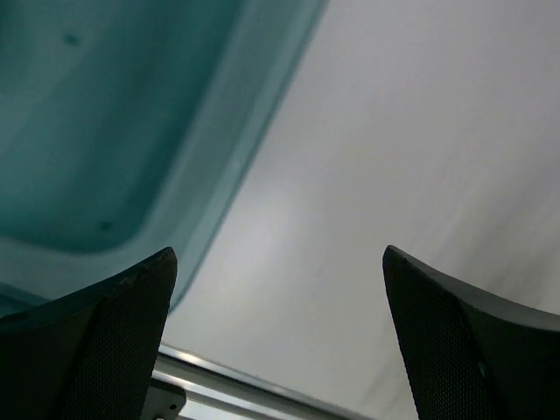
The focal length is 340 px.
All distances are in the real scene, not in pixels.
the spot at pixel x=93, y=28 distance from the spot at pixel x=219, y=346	28.6cm
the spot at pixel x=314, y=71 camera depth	28.7cm
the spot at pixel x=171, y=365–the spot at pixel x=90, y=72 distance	26.1cm
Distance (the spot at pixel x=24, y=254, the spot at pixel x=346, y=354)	33.1cm
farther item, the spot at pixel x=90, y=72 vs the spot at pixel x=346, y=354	the spot at pixel x=346, y=354
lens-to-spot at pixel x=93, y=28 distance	22.9cm
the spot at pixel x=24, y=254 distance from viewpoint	25.5cm
